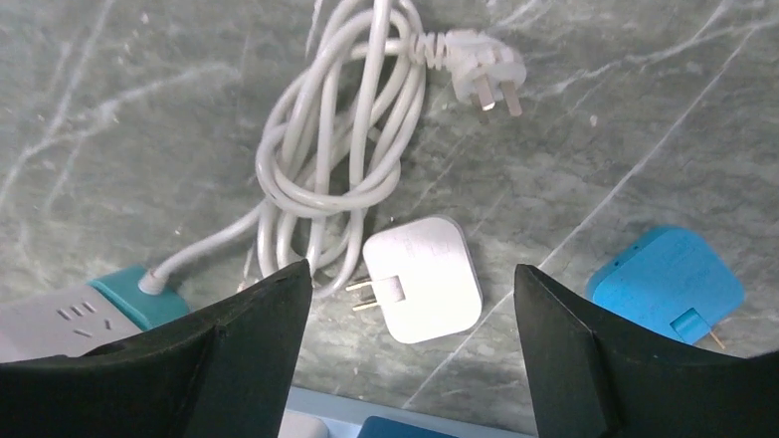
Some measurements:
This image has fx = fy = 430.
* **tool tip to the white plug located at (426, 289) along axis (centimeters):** 4
